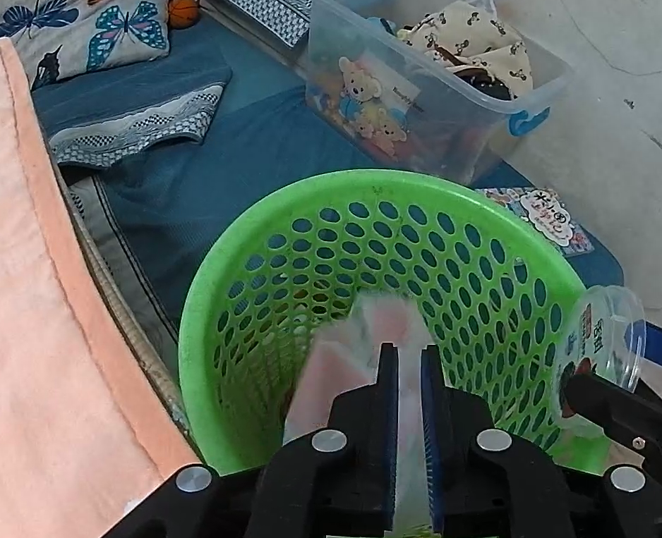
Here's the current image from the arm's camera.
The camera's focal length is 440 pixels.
Query: What's the distance from my viewpoint to the spot at pixel (531, 369)? I need it in cm. Reply in plain English.
Result: 31.2 centimeters from the camera.
Query: Give me the depth of the spot at pixel (358, 417). I need it in cm. Reply in plain English.
Result: It's about 9.4 centimeters away.
Query: Any idea how far the spot at pixel (654, 208) is from the spot at pixel (431, 161)? I need it in cm. Reply in plain English.
Result: Best guess: 45.6 centimeters.
Query: Please tell me the depth of the spot at pixel (213, 462) as seen from the camera. I need it in cm. Reply in plain English.
Result: Maybe 18.3 centimeters.
